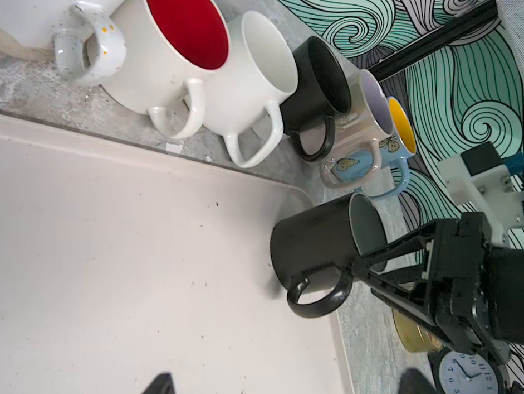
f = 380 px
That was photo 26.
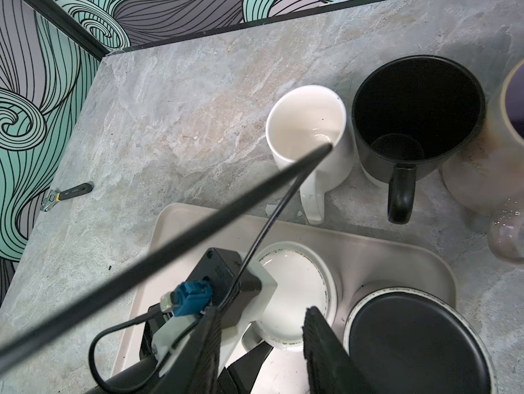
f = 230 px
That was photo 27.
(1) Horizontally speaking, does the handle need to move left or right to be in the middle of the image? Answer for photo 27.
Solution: Left
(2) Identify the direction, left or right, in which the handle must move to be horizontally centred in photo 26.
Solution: Right
